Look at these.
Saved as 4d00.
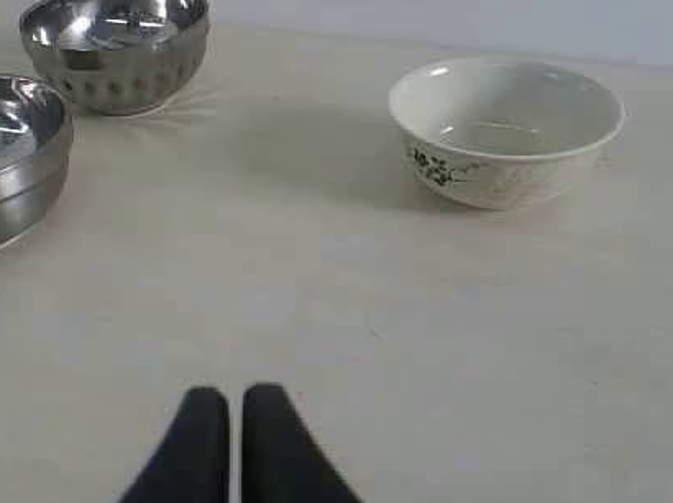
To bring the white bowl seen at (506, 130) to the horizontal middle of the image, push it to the left.
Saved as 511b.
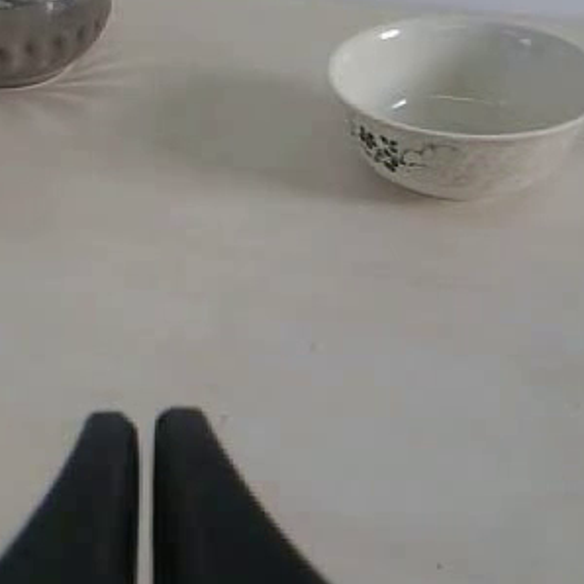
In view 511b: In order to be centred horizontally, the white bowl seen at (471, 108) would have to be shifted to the left.
